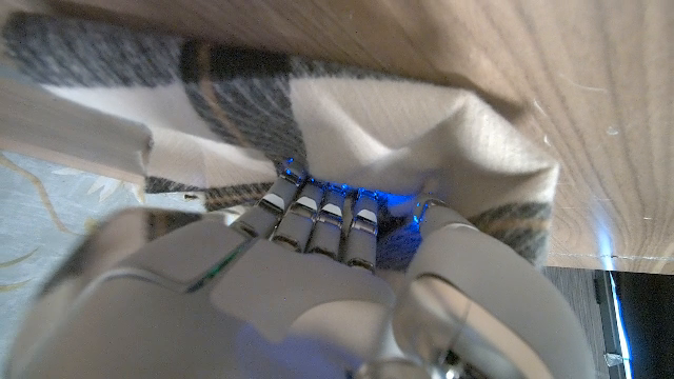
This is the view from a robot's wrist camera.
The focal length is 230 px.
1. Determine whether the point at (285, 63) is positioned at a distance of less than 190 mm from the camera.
yes
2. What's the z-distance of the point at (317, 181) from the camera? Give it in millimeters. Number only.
128
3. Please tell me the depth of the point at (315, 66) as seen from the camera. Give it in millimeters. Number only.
90
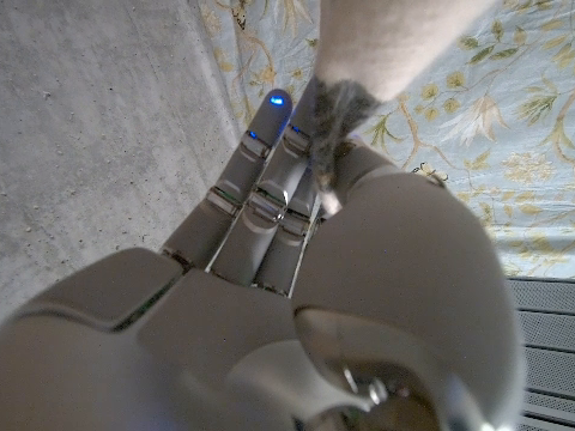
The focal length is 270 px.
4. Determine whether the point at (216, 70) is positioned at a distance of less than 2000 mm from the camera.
yes
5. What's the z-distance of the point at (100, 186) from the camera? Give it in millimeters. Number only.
488
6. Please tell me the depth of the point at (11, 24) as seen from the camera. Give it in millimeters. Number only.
392
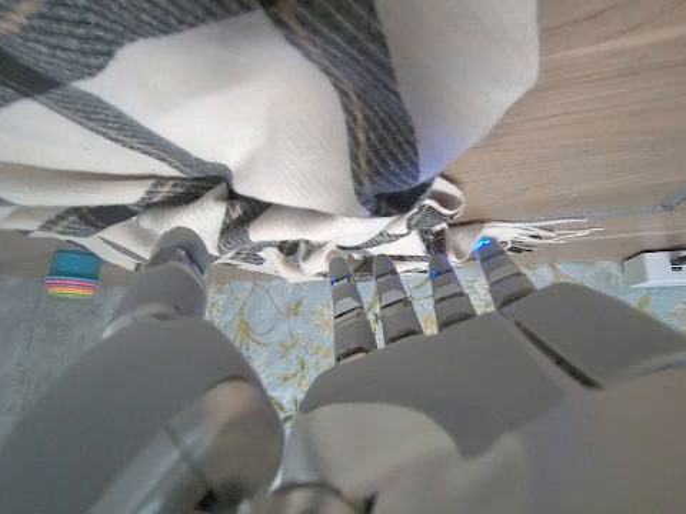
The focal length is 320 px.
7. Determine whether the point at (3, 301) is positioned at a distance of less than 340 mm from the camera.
no
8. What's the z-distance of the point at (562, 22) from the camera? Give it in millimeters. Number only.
127
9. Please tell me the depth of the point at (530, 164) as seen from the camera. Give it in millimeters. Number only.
236
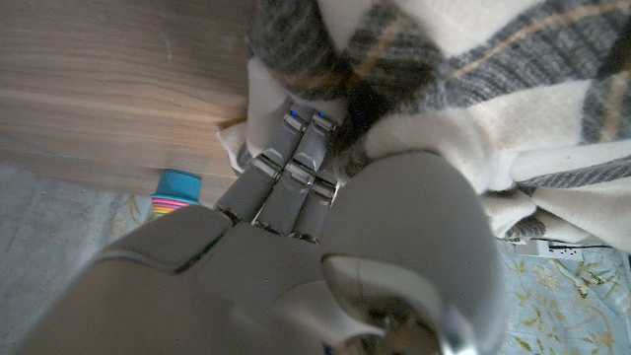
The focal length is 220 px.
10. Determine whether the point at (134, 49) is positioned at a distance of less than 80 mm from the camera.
no
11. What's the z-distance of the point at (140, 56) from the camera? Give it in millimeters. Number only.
151
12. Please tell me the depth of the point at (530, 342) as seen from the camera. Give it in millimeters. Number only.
624
